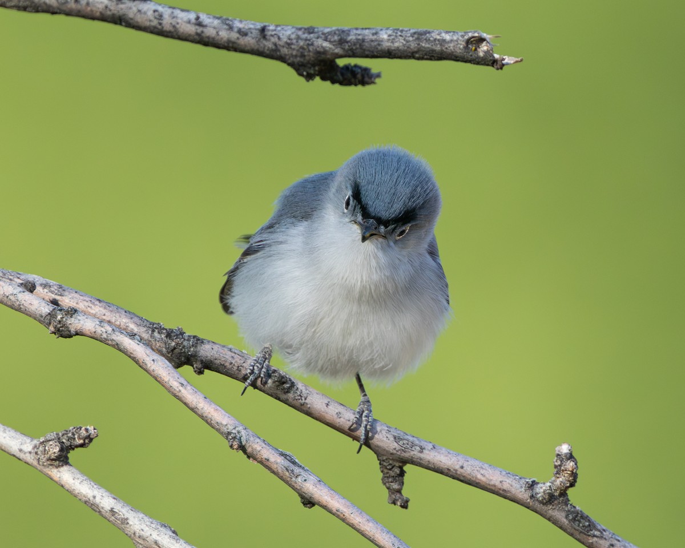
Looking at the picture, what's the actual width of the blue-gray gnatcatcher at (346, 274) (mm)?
38
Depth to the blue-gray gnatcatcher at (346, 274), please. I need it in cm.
20.0
